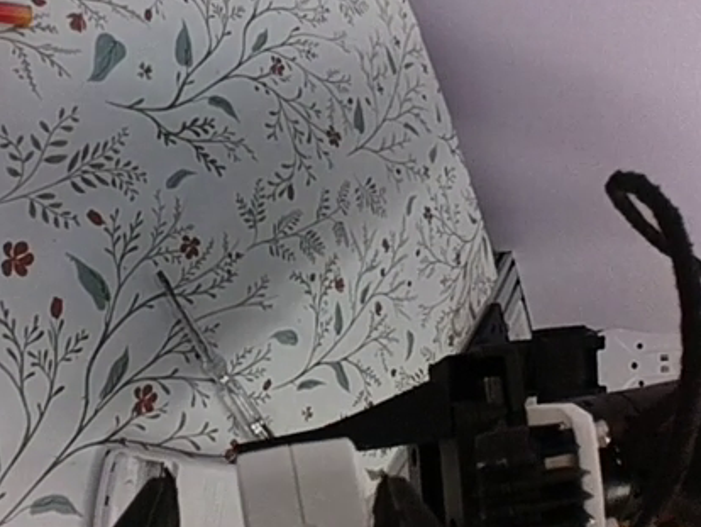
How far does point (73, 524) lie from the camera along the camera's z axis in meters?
0.227

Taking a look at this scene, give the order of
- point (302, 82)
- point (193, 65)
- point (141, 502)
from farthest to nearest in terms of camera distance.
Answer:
point (302, 82) → point (193, 65) → point (141, 502)

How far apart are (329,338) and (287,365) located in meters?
0.051

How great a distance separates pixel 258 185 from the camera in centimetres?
36.3

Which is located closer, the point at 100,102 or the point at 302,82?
the point at 100,102

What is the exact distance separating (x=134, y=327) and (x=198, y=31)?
0.189 metres

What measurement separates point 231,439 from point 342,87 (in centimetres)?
29.7

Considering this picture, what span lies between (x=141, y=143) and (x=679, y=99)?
587 millimetres

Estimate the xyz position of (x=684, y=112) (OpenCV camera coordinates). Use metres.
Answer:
(0.394, -0.163, 0.583)

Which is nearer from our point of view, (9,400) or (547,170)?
(9,400)

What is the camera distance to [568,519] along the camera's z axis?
111 millimetres

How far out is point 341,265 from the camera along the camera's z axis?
1.414 ft

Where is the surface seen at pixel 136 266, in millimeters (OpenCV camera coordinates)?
(-108, 3, 278)

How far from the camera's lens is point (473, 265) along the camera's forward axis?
2.151ft

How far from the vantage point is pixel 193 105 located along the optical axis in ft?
1.062

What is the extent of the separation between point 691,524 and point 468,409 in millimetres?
96

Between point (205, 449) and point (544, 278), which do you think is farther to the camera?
point (544, 278)

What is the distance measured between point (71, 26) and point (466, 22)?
0.521 metres

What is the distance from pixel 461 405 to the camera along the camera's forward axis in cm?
19.4

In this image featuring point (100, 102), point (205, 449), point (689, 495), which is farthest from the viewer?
point (205, 449)

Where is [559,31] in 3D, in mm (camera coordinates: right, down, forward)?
(251, -263, 610)

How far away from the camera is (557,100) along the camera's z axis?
64.8 centimetres

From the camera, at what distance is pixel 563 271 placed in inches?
29.24
